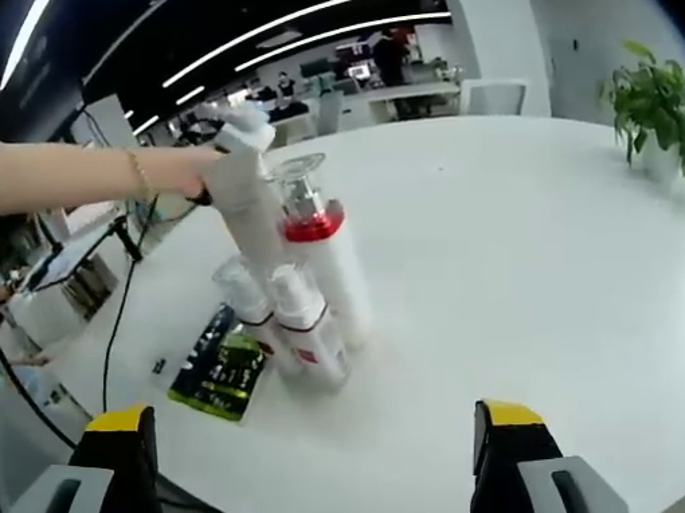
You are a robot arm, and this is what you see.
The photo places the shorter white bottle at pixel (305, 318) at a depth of 178 mm.
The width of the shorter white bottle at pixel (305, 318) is 34 mm.
